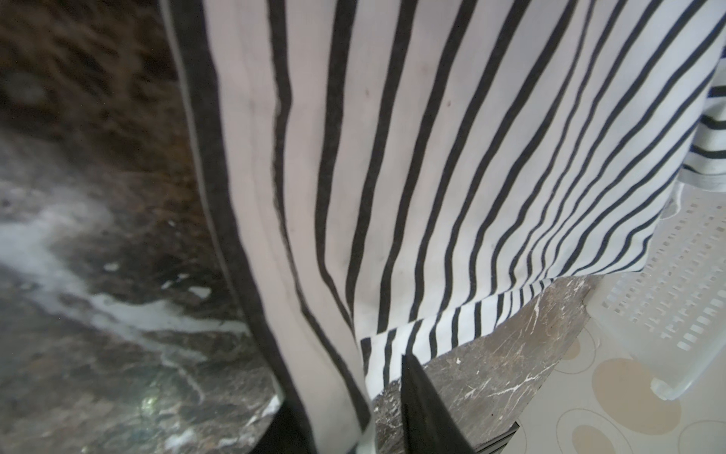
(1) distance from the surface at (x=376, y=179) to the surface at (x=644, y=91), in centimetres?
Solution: Around 13.5 cm
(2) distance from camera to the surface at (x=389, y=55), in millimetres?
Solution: Around 71 mm
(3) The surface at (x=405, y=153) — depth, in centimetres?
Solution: Around 8.8 cm
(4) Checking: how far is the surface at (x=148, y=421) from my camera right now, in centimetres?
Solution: Around 8.3 cm
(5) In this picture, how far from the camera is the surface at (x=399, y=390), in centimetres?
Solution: Around 16.9 cm
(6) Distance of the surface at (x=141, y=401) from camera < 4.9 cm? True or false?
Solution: False
